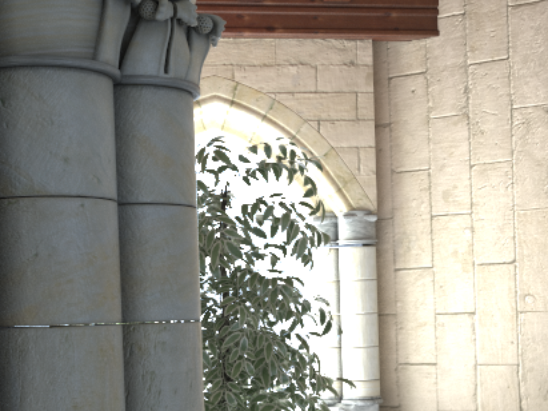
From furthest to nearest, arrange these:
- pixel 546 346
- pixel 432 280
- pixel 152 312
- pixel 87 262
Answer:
pixel 432 280 → pixel 546 346 → pixel 152 312 → pixel 87 262

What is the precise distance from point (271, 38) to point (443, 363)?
8.23 feet

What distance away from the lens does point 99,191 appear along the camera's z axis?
7.23 feet

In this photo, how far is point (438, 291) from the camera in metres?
8.16

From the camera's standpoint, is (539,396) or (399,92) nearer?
(539,396)

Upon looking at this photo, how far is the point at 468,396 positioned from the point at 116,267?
6070 millimetres

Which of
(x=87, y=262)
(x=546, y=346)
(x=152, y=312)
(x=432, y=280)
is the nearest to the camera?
(x=87, y=262)

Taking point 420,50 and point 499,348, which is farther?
point 420,50

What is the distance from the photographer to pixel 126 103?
235 cm

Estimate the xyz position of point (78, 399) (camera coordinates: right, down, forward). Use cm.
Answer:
(-36, 35, 213)

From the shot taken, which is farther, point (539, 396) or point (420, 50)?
point (420, 50)

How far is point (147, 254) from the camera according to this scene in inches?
91.6

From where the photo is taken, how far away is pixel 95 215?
219cm

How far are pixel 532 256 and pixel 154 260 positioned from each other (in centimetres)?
577

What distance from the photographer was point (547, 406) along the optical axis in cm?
762

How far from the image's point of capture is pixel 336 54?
8.30m

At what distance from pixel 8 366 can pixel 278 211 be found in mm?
7928

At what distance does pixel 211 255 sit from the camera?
343 centimetres

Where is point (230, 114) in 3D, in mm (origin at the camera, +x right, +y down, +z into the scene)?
(-297, -612, 8222)

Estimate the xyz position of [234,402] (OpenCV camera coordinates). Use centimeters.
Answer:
(-12, 58, 343)

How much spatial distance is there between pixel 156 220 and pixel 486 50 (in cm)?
605

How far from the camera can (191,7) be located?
7.73 ft
